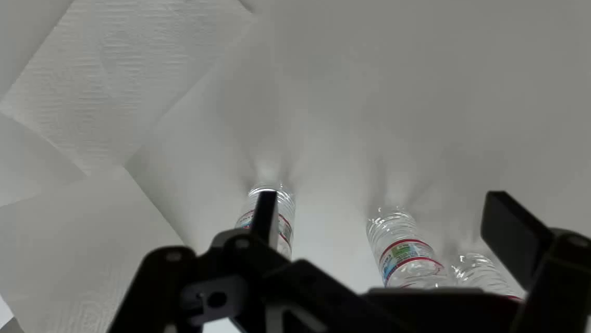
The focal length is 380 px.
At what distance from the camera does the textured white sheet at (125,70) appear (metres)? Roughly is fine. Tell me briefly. Along the camera's viewing axis, the textured white sheet at (125,70) is 0.45 metres out.
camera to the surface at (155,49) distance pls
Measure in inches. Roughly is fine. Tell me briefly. Relative to the camera, the surface at (155,49) sits at a depth of 17 inches.
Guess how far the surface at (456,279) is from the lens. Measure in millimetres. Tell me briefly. The surface at (456,279) lies at roughly 526 millimetres from the camera.
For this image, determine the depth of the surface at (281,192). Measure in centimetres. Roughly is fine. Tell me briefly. From the viewpoint of this photo, the surface at (281,192) is 48 centimetres away.
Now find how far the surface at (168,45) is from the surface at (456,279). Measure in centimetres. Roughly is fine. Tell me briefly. Straight-line distance, the surface at (456,279) to the surface at (168,45): 48 centimetres.
